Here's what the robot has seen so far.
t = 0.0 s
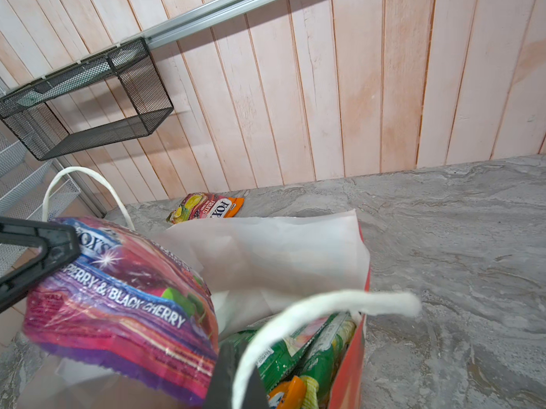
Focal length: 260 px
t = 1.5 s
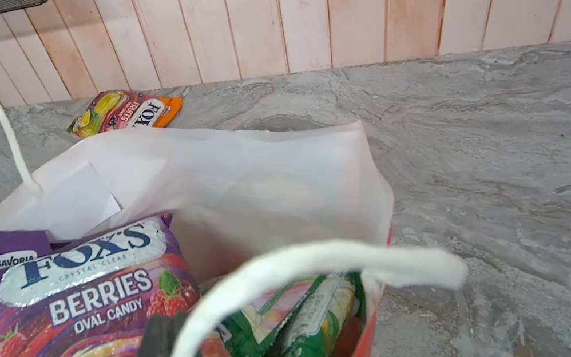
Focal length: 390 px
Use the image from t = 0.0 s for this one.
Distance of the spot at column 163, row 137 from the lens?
626 mm
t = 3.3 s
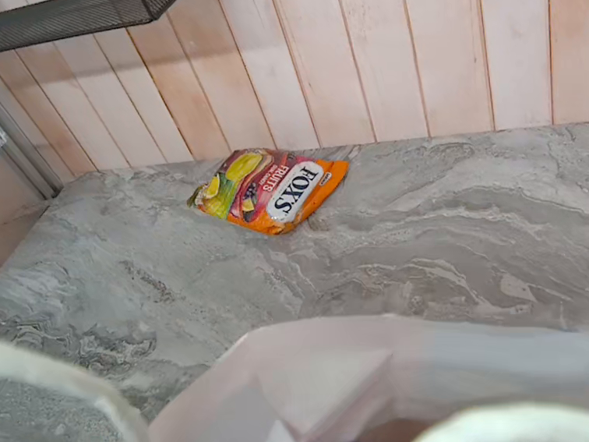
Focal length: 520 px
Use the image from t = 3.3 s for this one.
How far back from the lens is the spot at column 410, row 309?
474 mm
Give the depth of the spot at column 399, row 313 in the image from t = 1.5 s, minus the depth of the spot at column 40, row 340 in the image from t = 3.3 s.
-225 mm
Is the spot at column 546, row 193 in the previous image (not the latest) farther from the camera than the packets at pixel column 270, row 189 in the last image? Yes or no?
no
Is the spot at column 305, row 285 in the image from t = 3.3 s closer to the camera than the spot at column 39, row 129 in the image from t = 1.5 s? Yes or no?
yes
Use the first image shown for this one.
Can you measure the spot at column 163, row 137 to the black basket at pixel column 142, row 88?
115 mm
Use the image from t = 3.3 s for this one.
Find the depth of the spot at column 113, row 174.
840 mm
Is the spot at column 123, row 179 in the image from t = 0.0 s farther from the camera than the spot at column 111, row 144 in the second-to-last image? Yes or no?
yes
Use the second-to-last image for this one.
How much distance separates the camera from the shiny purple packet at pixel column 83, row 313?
177 mm
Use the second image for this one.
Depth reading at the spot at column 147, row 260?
211 mm
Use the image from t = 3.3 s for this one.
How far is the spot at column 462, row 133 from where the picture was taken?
611 mm
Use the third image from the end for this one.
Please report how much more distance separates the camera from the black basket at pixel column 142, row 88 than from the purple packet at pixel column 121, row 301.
437 mm
